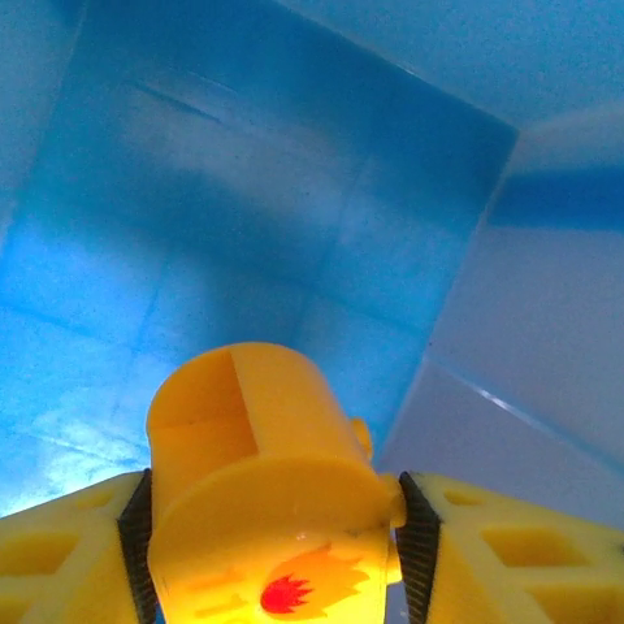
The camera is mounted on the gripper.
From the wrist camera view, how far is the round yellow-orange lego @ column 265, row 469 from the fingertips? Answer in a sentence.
The Euclidean distance from the gripper fingertips to the round yellow-orange lego @ column 265, row 469 is 0.024 m.
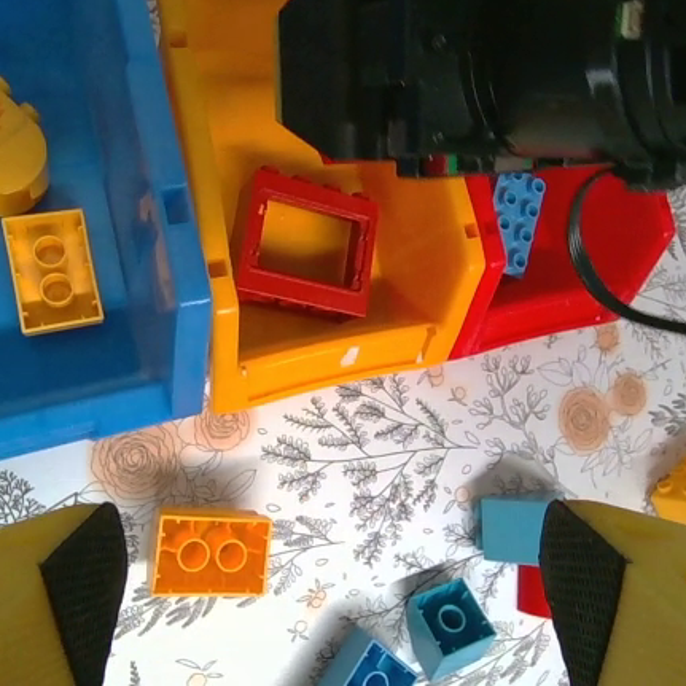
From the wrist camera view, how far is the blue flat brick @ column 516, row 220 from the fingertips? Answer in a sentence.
The Euclidean distance from the gripper fingertips to the blue flat brick @ column 516, row 220 is 0.292 m.
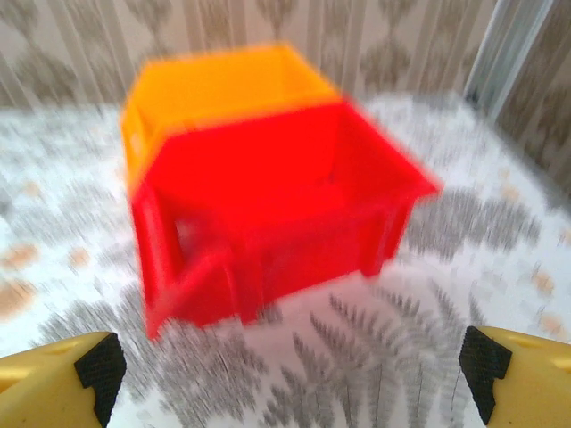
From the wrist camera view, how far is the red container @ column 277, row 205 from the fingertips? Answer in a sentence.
The Euclidean distance from the gripper fingertips to the red container @ column 277, row 205 is 0.209 m.
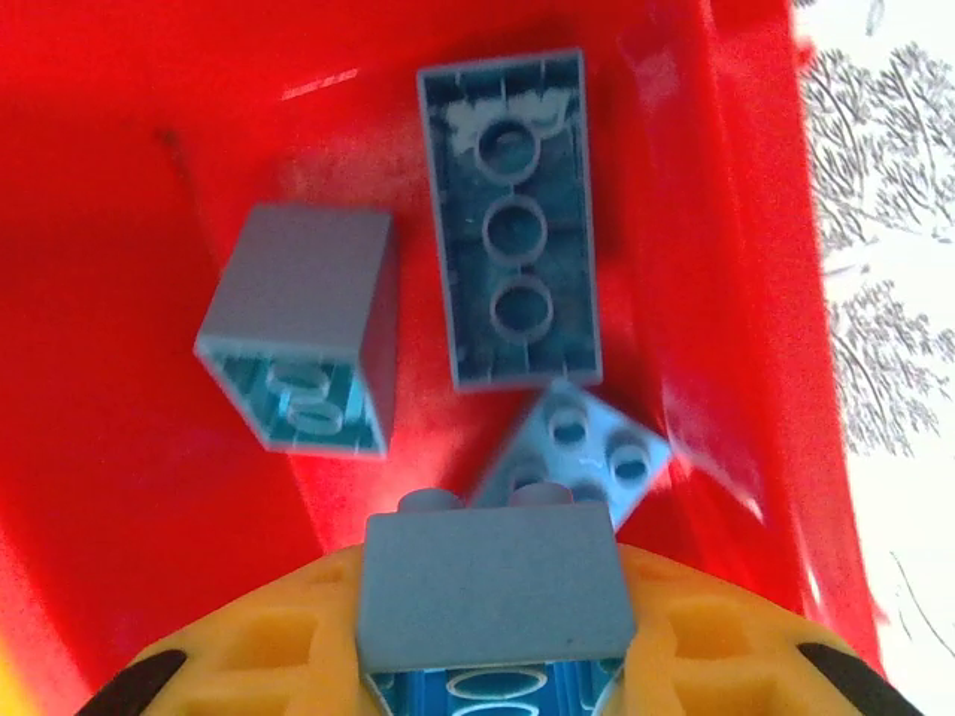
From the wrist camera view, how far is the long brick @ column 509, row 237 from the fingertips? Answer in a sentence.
The Euclidean distance from the gripper fingertips to the long brick @ column 509, row 237 is 0.065 m.
